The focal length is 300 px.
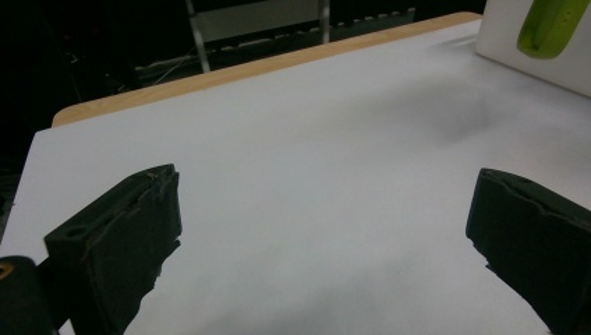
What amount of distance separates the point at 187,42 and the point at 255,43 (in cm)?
47.6

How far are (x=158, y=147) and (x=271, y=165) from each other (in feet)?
0.408

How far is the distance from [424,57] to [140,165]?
0.404m

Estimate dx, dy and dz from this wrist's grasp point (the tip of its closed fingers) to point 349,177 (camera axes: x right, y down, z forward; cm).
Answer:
(3.7, 0.1, 15.1)

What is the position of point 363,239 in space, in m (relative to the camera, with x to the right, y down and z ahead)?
(0.049, 0.051, 0.218)

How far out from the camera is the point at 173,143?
31.7 centimetres

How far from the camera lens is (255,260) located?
0.210 metres

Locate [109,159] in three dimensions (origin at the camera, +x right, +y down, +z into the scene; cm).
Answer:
(-18.6, -0.8, 30.0)

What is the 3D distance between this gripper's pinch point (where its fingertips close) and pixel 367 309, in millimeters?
108

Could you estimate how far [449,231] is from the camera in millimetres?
219

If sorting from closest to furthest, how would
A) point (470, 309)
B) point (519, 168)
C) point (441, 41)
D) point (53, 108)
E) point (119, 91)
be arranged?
1. point (470, 309)
2. point (519, 168)
3. point (441, 41)
4. point (53, 108)
5. point (119, 91)

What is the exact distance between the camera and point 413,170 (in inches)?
10.54

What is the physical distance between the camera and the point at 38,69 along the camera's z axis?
110.4cm

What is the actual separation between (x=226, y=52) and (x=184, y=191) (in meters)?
2.061

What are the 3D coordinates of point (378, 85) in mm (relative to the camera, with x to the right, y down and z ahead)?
(106, -105, 386)

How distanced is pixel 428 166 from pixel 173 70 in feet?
6.451

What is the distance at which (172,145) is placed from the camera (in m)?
0.314

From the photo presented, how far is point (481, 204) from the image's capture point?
0.286 ft

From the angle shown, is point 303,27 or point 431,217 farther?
point 303,27

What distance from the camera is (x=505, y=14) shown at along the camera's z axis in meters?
0.380

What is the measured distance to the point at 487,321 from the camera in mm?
173

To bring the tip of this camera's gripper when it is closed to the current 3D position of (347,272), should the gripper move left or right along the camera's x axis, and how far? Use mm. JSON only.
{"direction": "right", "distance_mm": 25}

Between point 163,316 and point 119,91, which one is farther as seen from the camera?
point 119,91

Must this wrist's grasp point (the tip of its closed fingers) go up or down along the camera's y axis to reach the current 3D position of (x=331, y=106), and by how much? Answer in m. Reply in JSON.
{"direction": "up", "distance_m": 0.079}

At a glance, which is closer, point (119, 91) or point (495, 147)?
point (495, 147)

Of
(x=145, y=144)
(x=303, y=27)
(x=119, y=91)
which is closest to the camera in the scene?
(x=145, y=144)

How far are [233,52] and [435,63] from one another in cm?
190.9
